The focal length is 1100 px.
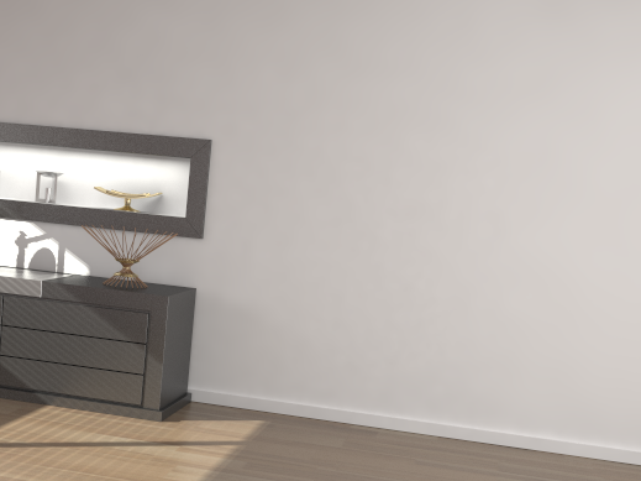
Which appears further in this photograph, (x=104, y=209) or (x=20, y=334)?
(x=104, y=209)

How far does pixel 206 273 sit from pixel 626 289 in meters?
2.07

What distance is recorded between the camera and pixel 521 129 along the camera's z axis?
17.8 feet

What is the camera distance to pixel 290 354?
5.64 metres

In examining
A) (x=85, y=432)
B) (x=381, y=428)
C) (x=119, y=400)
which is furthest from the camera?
(x=381, y=428)

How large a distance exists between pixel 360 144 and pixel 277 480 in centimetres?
190

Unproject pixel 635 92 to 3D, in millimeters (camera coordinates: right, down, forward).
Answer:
(1454, -681, 5350)

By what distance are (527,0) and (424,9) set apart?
19.0 inches

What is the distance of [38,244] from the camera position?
5836 mm

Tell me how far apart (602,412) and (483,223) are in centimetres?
108

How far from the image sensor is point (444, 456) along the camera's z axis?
201 inches

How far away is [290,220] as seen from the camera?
5.62 metres

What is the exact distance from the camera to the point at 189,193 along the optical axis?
568 centimetres

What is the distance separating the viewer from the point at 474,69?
5.46 m

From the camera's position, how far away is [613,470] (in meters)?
5.21

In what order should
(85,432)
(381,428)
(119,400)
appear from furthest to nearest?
1. (381,428)
2. (119,400)
3. (85,432)

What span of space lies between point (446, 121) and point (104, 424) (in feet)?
7.24

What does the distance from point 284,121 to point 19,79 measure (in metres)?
1.47

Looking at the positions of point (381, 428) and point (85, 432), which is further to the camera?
point (381, 428)

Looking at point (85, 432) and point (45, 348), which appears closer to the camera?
point (85, 432)

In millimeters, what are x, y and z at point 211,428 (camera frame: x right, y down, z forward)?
(-515, 893, 5148)

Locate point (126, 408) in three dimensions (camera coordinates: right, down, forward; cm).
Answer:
(-93, 81, 519)

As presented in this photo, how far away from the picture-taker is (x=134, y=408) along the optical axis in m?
5.18
